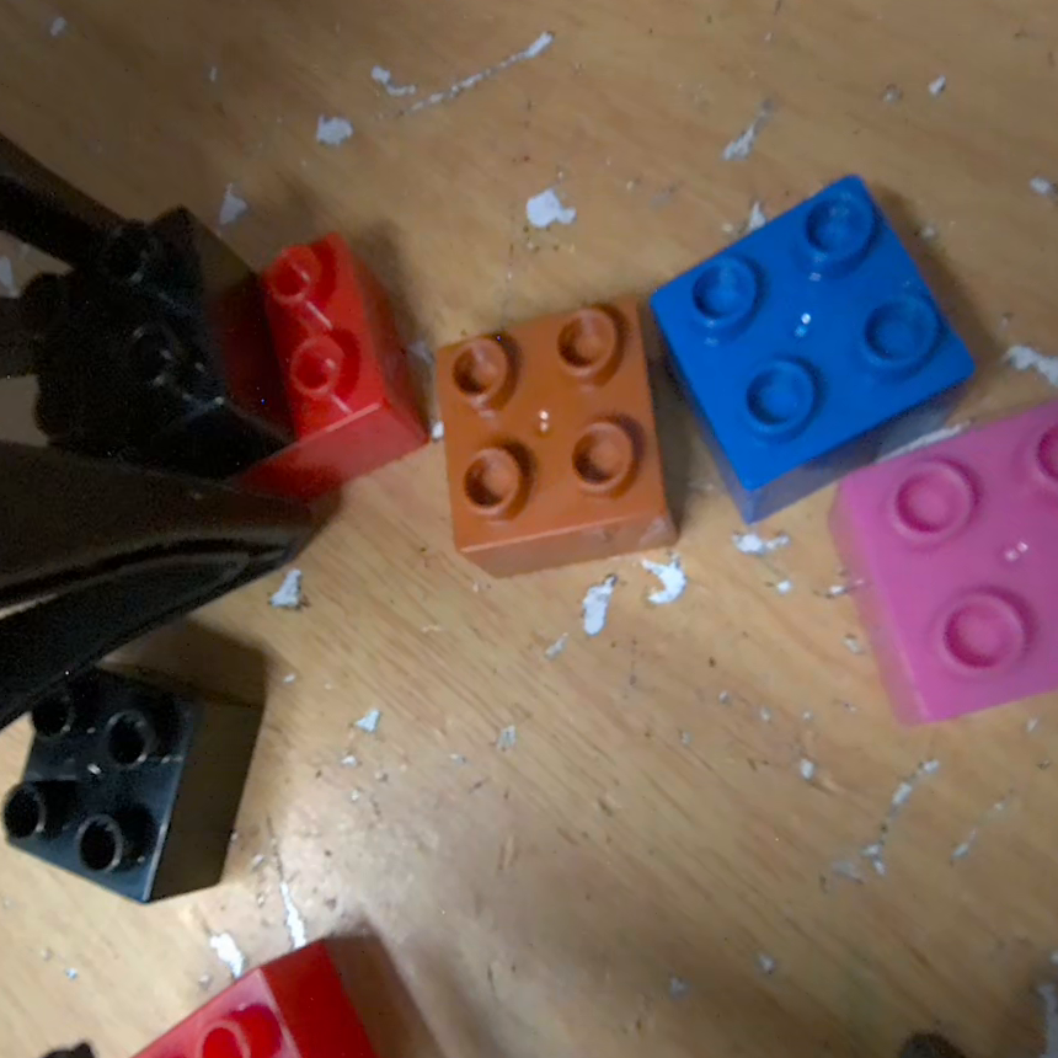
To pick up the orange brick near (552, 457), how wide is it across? I'd put it at 30mm.
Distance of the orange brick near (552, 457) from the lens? Its depth is about 120mm.
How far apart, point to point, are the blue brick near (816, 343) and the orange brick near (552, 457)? Somewhere around 38mm.
